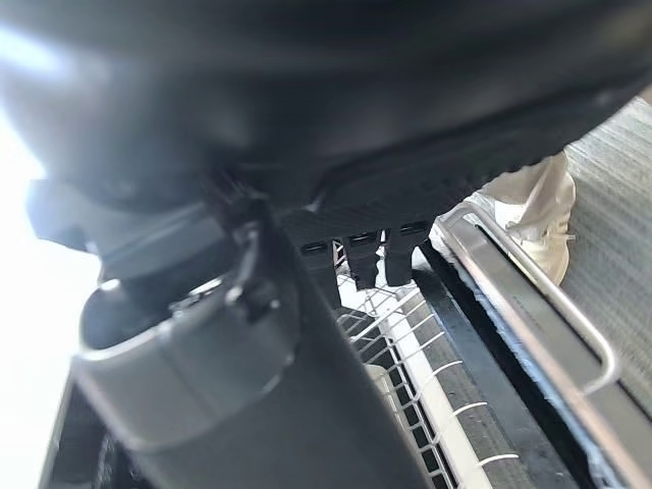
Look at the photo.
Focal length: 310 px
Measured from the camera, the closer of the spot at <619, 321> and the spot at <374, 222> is the spot at <374, 222>.
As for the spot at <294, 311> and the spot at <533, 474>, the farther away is the spot at <533, 474>.
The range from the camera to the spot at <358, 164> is 60 millimetres.
